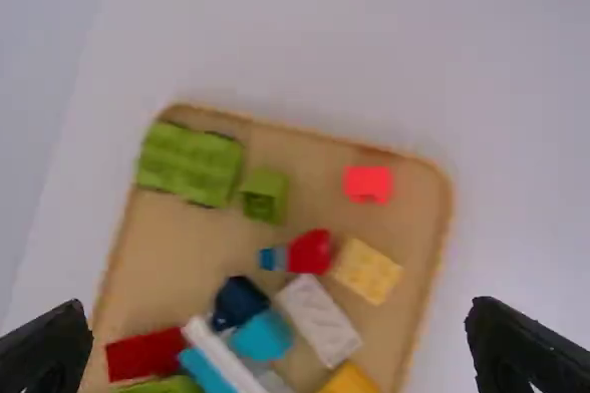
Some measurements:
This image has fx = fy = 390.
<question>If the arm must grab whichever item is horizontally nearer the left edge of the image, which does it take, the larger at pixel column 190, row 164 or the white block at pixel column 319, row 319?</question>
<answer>The larger</answer>
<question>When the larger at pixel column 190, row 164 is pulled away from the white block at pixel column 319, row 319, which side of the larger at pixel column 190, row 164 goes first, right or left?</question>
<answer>Left</answer>
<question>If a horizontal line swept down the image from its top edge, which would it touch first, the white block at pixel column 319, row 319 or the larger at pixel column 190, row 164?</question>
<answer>The larger</answer>
